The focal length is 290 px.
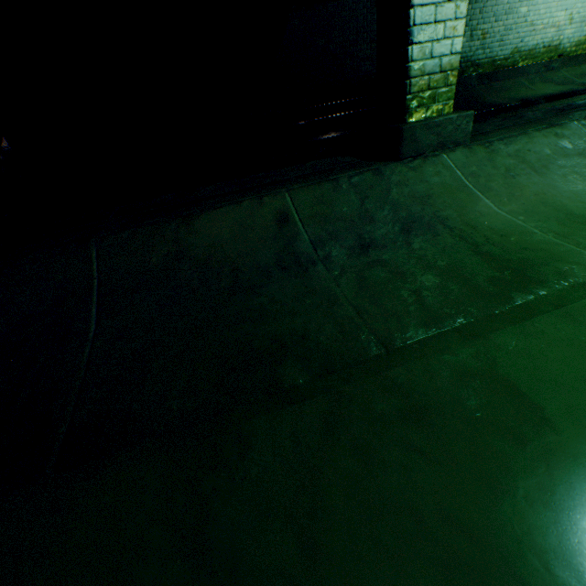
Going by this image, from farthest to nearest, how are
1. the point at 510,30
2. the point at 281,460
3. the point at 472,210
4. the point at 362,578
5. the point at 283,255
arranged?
the point at 510,30 → the point at 472,210 → the point at 283,255 → the point at 281,460 → the point at 362,578

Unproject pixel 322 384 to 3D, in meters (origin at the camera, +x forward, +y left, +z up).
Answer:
(1.17, -0.12, -0.36)

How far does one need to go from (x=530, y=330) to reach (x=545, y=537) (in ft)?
2.76

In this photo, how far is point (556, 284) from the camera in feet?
4.44

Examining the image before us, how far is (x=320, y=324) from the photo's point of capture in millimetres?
1354

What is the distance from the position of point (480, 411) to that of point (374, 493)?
0.49 m

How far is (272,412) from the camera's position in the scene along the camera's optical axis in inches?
45.9

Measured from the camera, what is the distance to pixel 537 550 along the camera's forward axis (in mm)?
735

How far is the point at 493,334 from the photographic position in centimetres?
133

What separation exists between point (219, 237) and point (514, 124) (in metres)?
2.95

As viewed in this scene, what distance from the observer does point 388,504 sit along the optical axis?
0.86 m

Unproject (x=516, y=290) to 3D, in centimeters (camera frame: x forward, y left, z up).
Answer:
(135, -103, 1)

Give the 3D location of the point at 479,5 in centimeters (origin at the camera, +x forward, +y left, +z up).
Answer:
(639, -406, 628)

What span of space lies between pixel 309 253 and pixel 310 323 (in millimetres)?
545

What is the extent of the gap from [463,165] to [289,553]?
249 centimetres

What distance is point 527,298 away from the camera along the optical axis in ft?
4.30

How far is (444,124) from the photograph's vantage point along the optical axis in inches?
86.5

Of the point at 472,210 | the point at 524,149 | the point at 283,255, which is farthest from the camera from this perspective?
the point at 524,149

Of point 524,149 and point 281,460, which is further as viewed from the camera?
point 524,149

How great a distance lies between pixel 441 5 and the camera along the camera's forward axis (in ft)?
6.22

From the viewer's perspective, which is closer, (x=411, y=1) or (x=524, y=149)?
(x=411, y=1)

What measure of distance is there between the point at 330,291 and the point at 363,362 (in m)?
0.46
